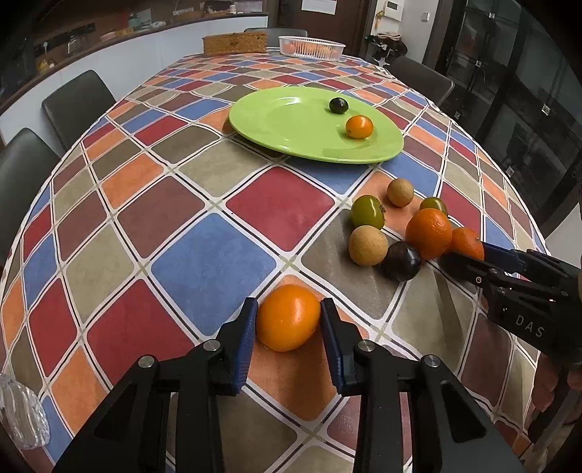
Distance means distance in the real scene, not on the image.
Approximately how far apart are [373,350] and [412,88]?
845 mm

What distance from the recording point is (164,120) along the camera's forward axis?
259 mm

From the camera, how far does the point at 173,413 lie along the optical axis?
0.294 feet

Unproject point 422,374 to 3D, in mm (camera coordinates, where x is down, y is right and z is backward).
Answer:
(44, 47, -59)

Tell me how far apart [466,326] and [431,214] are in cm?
9.6

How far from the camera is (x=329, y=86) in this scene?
1.230ft

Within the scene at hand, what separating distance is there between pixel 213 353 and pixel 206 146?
219mm

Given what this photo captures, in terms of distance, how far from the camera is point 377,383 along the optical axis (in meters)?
0.056

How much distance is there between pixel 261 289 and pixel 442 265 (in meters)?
0.150

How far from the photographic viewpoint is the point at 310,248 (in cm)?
15.6

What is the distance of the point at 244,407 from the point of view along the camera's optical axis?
98 mm

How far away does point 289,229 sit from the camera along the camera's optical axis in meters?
0.164

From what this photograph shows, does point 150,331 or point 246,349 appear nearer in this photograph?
point 246,349

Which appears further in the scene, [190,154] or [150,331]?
[190,154]

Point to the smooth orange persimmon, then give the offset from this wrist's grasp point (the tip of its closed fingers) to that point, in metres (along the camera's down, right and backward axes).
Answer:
[288, 316], offset (-0.002, 0.000, 0.027)

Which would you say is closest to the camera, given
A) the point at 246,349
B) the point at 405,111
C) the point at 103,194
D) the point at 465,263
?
the point at 246,349

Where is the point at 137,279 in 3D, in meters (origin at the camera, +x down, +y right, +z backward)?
(0.022, -0.107, -0.132)

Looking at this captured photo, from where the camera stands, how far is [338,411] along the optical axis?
9.9 centimetres
